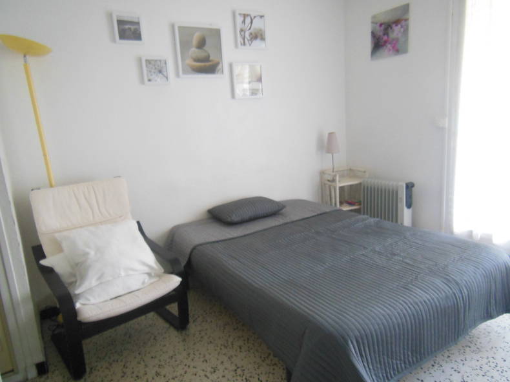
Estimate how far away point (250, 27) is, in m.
3.189
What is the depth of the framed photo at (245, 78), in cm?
325.1
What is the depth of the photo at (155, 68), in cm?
280.5
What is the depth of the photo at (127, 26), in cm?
266.1
